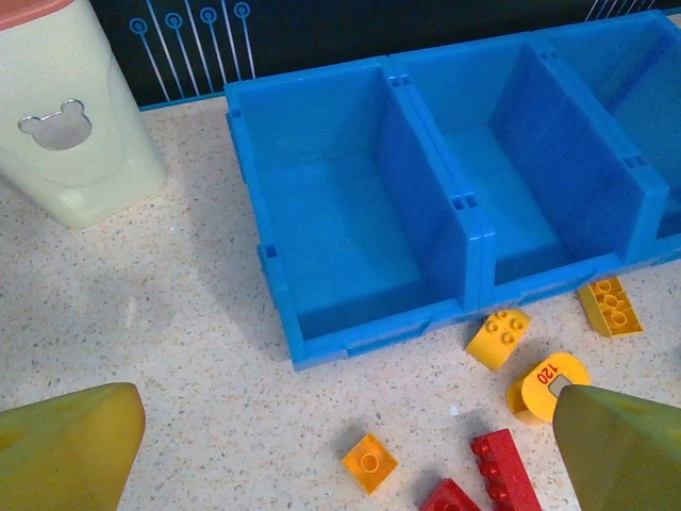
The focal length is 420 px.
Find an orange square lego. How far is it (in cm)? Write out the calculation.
Pixel: (369, 462)
Edges: (354, 448), (384, 478)
Apparent span = √((384 − 354)² + (478 − 448)²) = 42 px
Real span ≈ 3.1 cm
Distance from the camera = focal length × real span / apparent span = 420 × 3.1 / 42 = 31.0 cm
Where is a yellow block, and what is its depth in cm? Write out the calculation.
Pixel: (495, 341)
Edges: (480, 361), (518, 309)
Apparent span = √((518 − 480)² + (361 − 309)²) = 64 px
Real span ≈ 5.8 cm
Distance from the camera = focal length × real span / apparent span = 420 × 5.8 / 64 = 38.1 cm
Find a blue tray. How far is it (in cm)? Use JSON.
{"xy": [436, 186], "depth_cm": 32.3}
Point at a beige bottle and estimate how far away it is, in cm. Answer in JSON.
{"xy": [79, 151], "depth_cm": 34.5}
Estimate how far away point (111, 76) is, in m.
0.322
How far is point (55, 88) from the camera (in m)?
0.297
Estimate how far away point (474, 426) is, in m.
0.341
